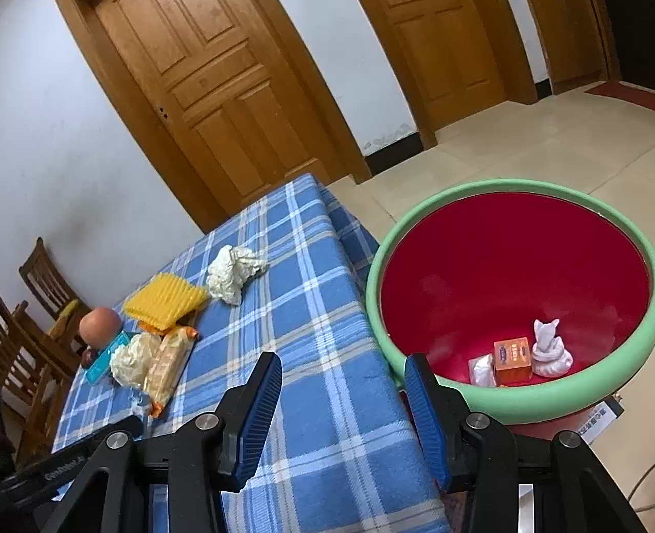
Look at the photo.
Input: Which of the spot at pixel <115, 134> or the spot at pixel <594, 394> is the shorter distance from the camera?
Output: Should be the spot at pixel <594, 394>.
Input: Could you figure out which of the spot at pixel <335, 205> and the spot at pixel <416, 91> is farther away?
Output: The spot at pixel <416, 91> is the farther one.
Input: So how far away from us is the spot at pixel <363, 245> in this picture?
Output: Around 54 centimetres.
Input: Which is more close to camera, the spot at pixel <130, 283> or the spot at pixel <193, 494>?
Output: It looks like the spot at pixel <193, 494> is nearer.
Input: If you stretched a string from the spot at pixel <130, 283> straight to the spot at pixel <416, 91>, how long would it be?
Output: They're about 203 centimetres apart.
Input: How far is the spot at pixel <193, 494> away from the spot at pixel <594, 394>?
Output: Roughly 17 centimetres.
